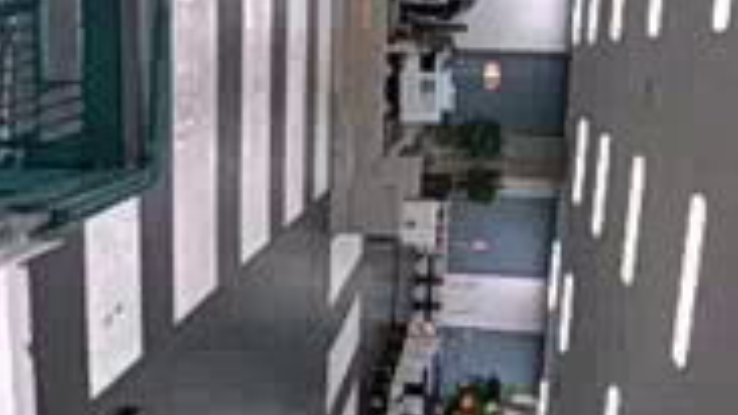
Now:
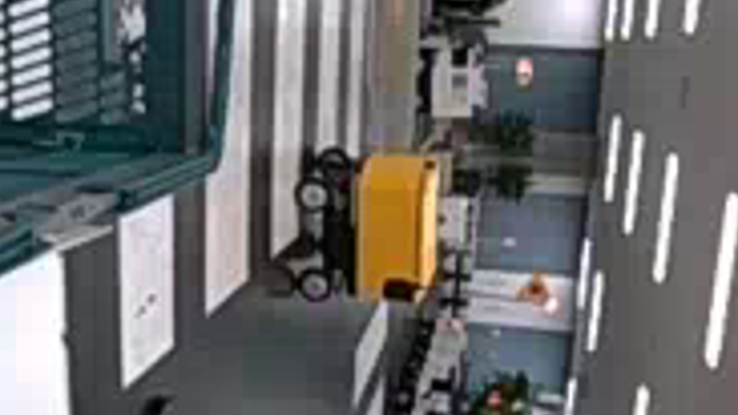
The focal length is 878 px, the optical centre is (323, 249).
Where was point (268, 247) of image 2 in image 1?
[237, 255]
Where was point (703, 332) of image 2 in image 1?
[671, 332]
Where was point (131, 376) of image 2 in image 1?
[98, 387]
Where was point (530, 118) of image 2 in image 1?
[498, 122]
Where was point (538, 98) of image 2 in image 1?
[506, 102]
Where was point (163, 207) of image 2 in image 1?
[126, 217]
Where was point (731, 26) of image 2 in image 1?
[693, 29]
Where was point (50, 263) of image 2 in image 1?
out of view
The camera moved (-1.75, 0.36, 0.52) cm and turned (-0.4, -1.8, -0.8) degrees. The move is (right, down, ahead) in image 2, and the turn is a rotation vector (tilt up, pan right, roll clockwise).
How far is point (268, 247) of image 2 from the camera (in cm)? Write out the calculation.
Same point in image 1: (237, 255)
Lens distortion: small
With the camera's turn undone = (237, 255) rotated by (0.4, 1.8, 0.8) degrees = (265, 248)
Disparity in x = 265 - 268 = -3 px, too small to triangulate
Depth by eye: about 412.4 cm
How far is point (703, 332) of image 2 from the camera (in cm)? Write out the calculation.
Same point in image 1: (671, 332)
Lens distortion: small
With the camera's turn undone = (671, 332) rotated by (0.4, 1.8, 0.8) degrees = (702, 332)
Disparity in x = 702 - 703 = -1 px, too small to triangulate
Depth by eye: about 652.1 cm
